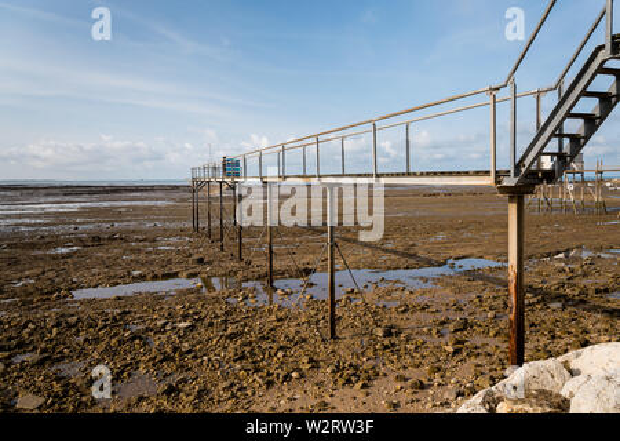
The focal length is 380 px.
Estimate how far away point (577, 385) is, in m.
4.555
